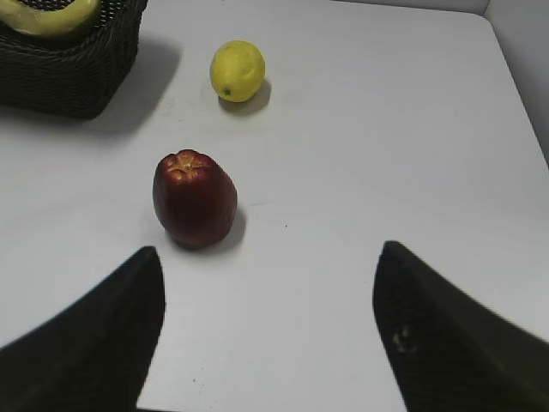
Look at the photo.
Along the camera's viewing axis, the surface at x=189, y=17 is 0.64 metres out.
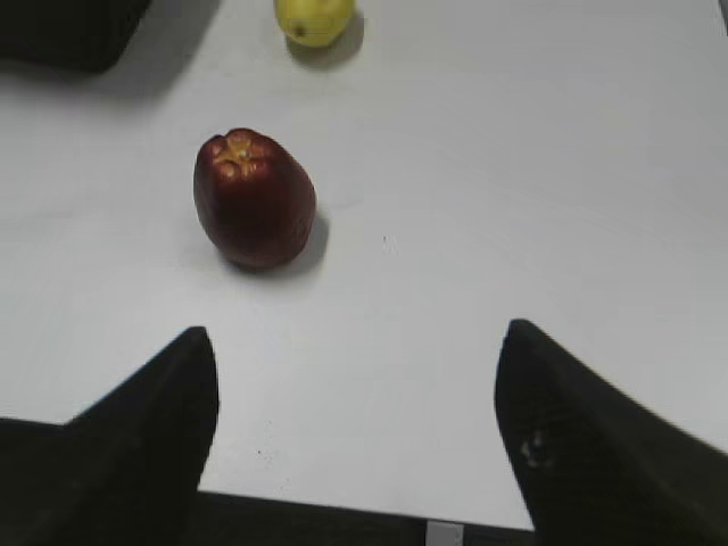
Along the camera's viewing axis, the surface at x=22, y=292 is 0.36 metres out.
